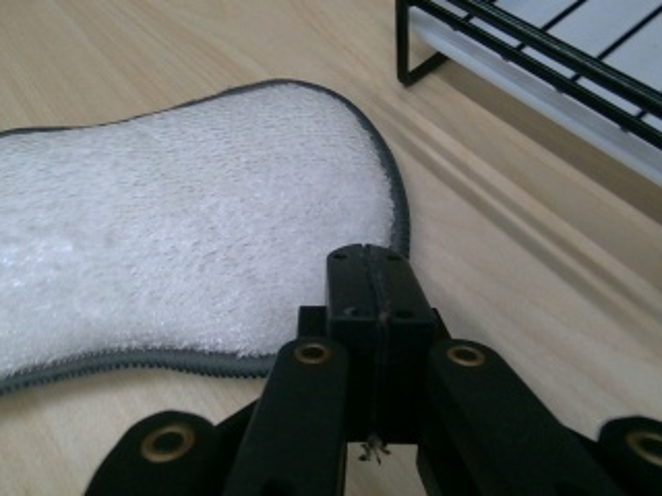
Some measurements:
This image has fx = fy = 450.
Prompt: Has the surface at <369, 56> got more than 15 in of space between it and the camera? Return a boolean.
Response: false

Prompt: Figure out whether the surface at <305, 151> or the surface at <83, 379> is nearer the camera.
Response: the surface at <83, 379>

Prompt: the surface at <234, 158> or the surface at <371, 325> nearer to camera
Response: the surface at <371, 325>

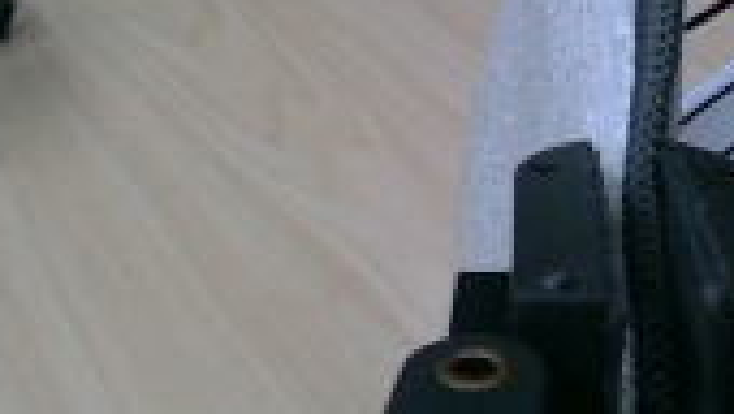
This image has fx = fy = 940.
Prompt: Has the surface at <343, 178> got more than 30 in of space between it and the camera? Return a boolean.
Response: false

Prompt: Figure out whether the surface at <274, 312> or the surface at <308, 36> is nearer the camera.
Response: the surface at <274, 312>

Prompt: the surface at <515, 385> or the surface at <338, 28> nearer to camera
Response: the surface at <515, 385>

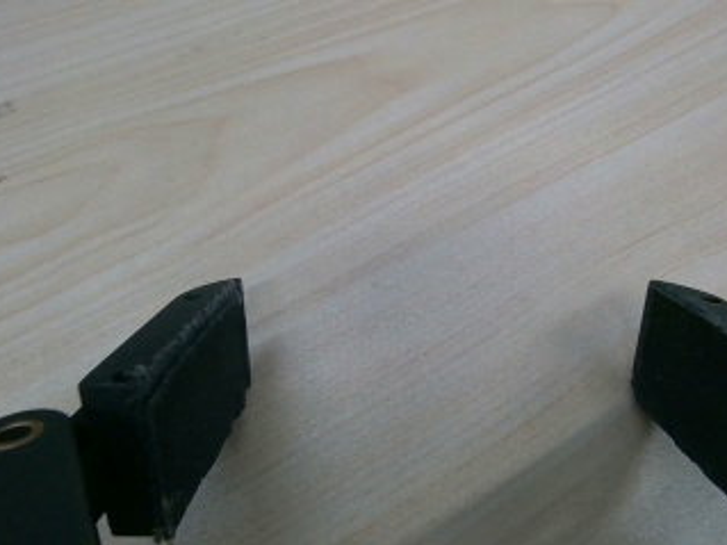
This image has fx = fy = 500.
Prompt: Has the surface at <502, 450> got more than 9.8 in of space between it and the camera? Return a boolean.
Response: false

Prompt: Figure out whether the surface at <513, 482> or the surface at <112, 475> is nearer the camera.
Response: the surface at <112, 475>

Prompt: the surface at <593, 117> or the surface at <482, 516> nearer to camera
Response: the surface at <482, 516>

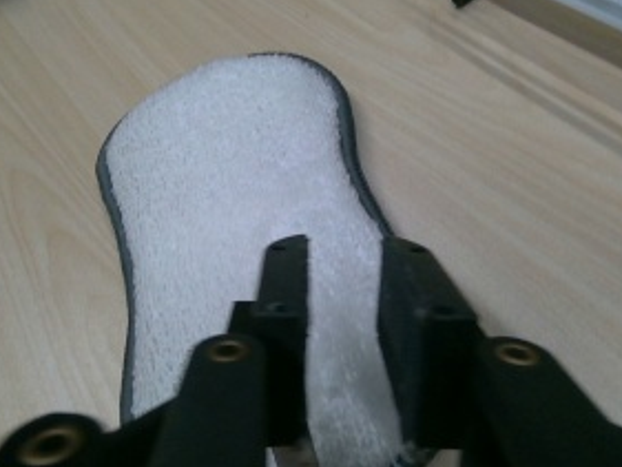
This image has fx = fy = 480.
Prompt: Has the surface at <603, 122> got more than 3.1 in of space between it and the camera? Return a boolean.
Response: true

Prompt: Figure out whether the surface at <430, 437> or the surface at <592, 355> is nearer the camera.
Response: the surface at <430, 437>

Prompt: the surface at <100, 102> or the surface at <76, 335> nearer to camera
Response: the surface at <76, 335>

